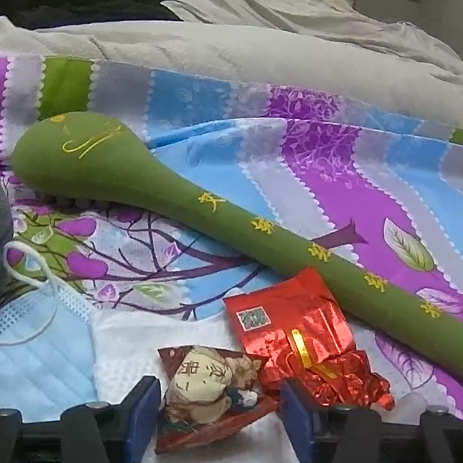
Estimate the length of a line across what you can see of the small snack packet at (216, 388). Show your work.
Physical size ≈ 3.5 cm
Endpoints: (216, 348), (216, 440)
Size in pixels = 440 - 348 = 92 px
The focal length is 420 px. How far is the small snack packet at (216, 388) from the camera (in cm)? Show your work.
Depth = focal length * physical size / size in pixels = 420 * 3.5 / 92 = 16.0 cm
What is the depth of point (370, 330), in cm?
23.6
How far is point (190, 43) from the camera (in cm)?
39.2
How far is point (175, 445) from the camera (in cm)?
14.7
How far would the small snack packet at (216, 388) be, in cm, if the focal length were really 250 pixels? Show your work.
Depth = focal length * physical size / size in pixels = 250 * 3.5 / 92 = 9.5 cm
